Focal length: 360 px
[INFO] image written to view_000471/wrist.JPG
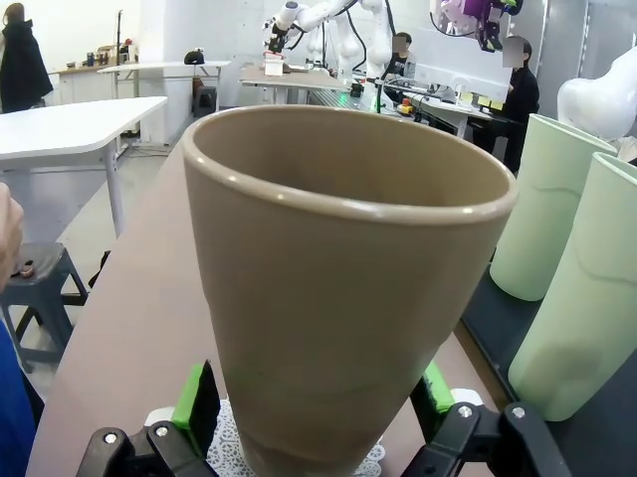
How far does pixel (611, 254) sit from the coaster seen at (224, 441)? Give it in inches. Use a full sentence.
Taking depth into account, the coaster seen at (224, 441) and pixel (611, 254) are 8.5 inches apart.
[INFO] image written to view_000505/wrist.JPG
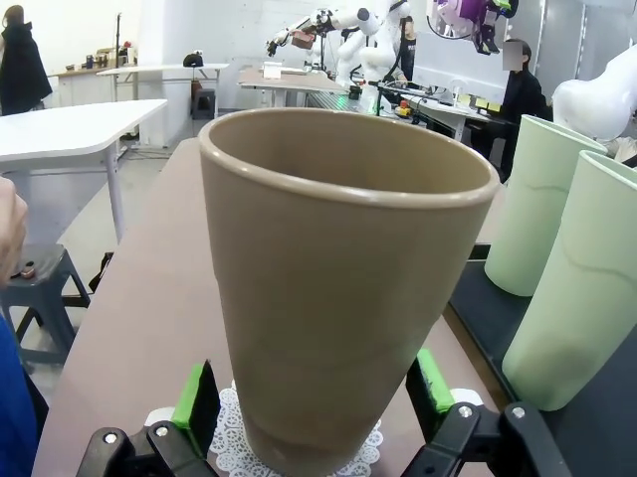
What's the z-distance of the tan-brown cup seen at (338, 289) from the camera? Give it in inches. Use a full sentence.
The camera sees the tan-brown cup seen at (338, 289) at a depth of 3.1 inches.
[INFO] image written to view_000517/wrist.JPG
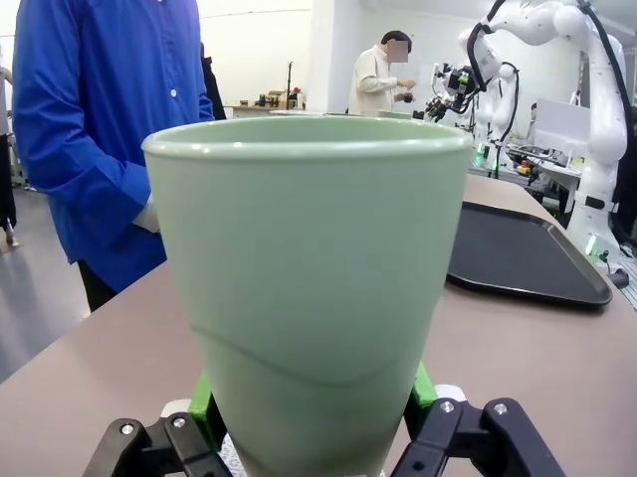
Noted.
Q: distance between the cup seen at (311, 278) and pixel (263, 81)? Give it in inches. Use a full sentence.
Taking depth into account, the cup seen at (311, 278) and pixel (263, 81) are 212.8 inches apart.
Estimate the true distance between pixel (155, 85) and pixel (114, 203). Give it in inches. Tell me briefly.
The straight-line distance between pixel (155, 85) and pixel (114, 203) is 8.1 inches.
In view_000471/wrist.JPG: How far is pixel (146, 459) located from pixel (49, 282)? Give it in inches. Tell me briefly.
Going straight from pixel (146, 459) to pixel (49, 282) covers 45.8 inches.
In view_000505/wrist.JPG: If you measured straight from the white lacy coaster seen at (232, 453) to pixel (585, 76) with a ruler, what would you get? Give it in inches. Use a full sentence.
The Euclidean distance from the white lacy coaster seen at (232, 453) to pixel (585, 76) measures 144.2 inches.
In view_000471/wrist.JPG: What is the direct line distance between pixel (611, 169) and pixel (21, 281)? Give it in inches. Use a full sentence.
Taking depth into account, pixel (611, 169) and pixel (21, 281) are 51.7 inches apart.
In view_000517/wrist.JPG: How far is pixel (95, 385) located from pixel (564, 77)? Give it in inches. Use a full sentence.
Measured point to point, pixel (95, 385) and pixel (564, 77) are 240.1 inches apart.
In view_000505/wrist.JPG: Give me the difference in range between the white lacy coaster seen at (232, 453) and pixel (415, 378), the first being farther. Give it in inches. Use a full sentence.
The white lacy coaster seen at (232, 453) is farther from the camera than pixel (415, 378) by 1.4 inches.
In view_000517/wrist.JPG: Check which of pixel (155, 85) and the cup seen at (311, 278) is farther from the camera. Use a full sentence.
Depth comparison of pixel (155, 85) and the cup seen at (311, 278): the farther is pixel (155, 85).
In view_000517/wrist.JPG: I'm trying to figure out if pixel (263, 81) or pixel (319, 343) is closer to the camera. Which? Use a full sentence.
Out of pixel (263, 81) and pixel (319, 343), closest to the camera is pixel (319, 343).
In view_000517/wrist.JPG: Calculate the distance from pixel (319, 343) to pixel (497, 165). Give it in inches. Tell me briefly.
Between pixel (319, 343) and pixel (497, 165), the distance is 93.3 inches.
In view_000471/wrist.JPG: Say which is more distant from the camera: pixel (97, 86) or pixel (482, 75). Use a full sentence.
When pixel (97, 86) and pixel (482, 75) are compared by camera distance, the farther is pixel (97, 86).
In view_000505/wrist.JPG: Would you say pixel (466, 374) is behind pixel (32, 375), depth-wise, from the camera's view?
No
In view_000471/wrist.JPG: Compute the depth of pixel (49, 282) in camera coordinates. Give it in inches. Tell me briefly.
Measured from the camera, pixel (49, 282) is 36.5 inches away.
